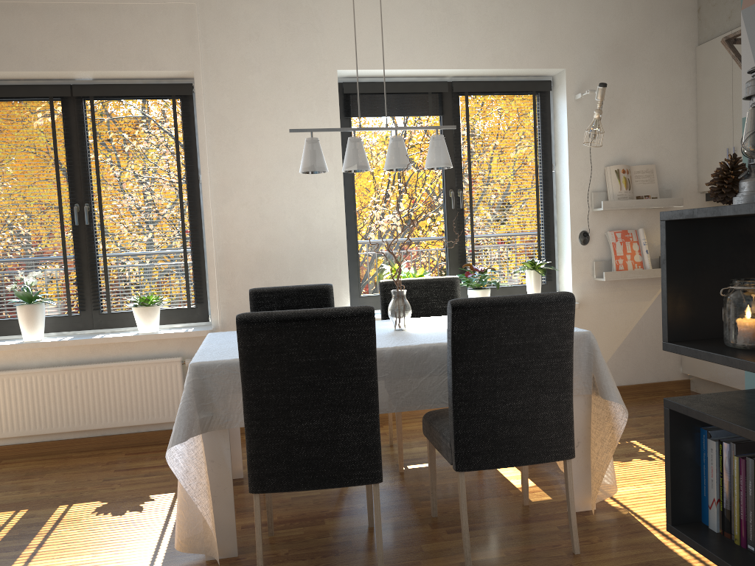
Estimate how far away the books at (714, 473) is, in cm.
141.3
